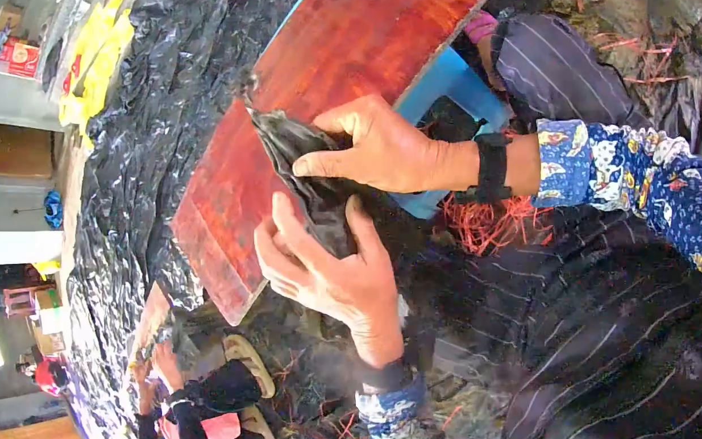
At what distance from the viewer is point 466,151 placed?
25.6 centimetres

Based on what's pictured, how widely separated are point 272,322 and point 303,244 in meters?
0.906

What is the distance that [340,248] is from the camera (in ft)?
1.058

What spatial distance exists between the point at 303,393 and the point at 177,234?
0.741 metres

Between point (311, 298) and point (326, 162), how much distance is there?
12.0 cm

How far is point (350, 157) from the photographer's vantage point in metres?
0.273

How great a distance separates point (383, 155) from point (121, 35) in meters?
2.141

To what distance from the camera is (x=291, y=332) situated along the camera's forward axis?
108.8 cm

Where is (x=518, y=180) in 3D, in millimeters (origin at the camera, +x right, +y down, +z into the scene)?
(134, -29, 256)

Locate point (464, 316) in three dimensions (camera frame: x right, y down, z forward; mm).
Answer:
(149, 134, 445)

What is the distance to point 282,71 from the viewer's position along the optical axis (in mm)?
491

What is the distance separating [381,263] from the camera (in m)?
0.315

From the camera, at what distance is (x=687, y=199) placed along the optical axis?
154mm

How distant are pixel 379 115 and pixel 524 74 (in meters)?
0.249

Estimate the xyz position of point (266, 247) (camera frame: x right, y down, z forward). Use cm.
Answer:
(-7.4, 2.5, 29.8)

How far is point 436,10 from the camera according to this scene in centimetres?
37.2

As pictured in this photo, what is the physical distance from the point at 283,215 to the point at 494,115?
0.547 meters

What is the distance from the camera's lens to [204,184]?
58.3 cm
